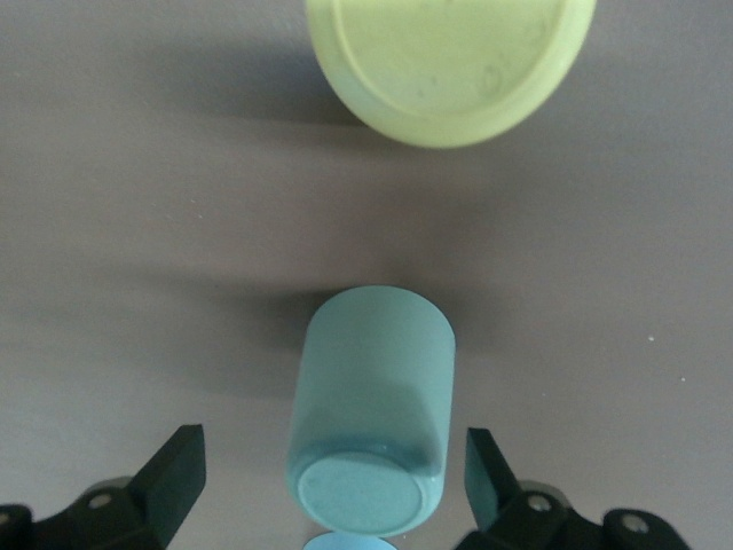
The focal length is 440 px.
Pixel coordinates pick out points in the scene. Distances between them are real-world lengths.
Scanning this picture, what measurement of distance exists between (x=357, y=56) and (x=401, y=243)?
115mm

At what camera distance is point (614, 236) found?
0.616 ft

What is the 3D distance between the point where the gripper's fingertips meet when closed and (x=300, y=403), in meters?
0.02

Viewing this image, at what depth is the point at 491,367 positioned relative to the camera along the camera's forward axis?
0.23m

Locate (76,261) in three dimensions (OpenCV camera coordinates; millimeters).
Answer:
(-144, -7, 216)

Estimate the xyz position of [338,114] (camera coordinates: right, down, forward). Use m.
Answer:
(-0.012, -0.064, 0.174)

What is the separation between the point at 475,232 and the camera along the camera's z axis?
0.632 ft

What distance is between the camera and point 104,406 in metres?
0.26

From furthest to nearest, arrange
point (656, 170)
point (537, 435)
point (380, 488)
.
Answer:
point (537, 435), point (656, 170), point (380, 488)

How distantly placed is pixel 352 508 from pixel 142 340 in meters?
0.15

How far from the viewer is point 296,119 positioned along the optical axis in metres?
0.18

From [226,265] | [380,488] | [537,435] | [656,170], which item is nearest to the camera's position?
[380,488]

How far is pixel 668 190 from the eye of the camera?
0.581 feet

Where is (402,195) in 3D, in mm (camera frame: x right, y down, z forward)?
(14, -34, 187)

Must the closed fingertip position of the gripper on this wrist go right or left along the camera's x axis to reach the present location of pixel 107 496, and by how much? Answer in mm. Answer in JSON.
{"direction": "left", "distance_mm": 53}

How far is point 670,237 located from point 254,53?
18.5 centimetres

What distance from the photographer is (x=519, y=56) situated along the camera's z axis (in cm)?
8.6

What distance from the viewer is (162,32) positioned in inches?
6.49

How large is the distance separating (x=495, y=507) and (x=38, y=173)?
0.22 meters

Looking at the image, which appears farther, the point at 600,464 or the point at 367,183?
the point at 600,464

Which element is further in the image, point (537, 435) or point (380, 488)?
point (537, 435)

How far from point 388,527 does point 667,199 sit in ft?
0.55

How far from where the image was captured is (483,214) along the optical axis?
18.9 cm

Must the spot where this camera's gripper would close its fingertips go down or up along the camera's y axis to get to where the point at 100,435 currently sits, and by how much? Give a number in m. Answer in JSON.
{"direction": "down", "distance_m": 0.040}

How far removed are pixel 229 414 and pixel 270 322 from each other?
0.07 metres

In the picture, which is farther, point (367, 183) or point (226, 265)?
point (226, 265)

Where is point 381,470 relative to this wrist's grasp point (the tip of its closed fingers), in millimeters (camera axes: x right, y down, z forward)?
(15, 3, -21)
